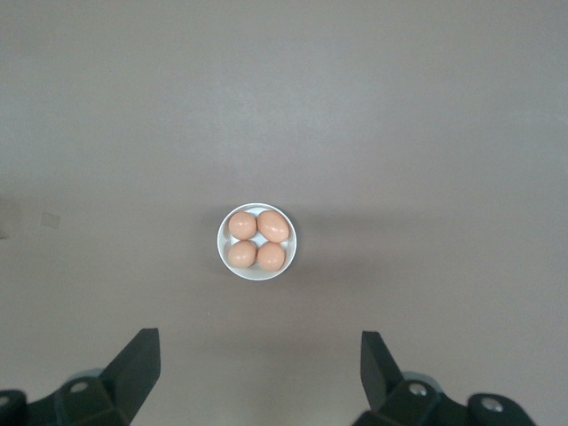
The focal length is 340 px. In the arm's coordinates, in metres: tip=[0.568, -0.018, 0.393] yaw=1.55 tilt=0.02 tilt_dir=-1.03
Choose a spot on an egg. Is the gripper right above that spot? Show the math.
Egg: at (272, 225)
Where the gripper would land: (281, 223)
Offset right in the image ≈ -0.014 m
Offset up in the image ≈ -0.003 m
Image right, in the arm's axes = (cos(yaw), sin(yaw)) = (cos(1.55), sin(1.55)) = (0.021, 1.000)
Image up, in the arm's axes = (-sin(yaw), cos(yaw)) = (-1.000, 0.021)
Move = offset right × image right + offset up × image up = -0.014 × (0.021, 1.000) + (-0.003) × (-1.000, 0.021) = (0.003, -0.014) m
New position = tip + move = (0.568, -0.018) + (0.003, -0.014) = (0.571, -0.032) m
Distance to move = √(0.003² + (-0.014)²) = 0.014 m
Lined up (within 0.02 m)? 0.014 < 0.02, so yes
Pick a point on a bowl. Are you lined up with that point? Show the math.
Bowl: at (253, 272)
Where the gripper would land: (281, 223)
Offset right in the image ≈ -0.046 m
Offset up in the image ≈ -0.080 m
Image right, in the arm's axes = (cos(yaw), sin(yaw)) = (cos(1.55), sin(1.55)) = (0.021, 1.000)
Image up, in the arm's axes = (-sin(yaw), cos(yaw)) = (-1.000, 0.021)
Move = offset right × image right + offset up × image up = -0.046 × (0.021, 1.000) + (-0.080) × (-1.000, 0.021) = (0.079, -0.048) m
New position = tip + move = (0.568, -0.018) + (0.079, -0.048) = (0.647, -0.066) m
Distance to move = √(0.079² + (-0.048)²) = 0.092 m
Lined up (within 0.02 m)? 0.092 ≥ 0.02, so no
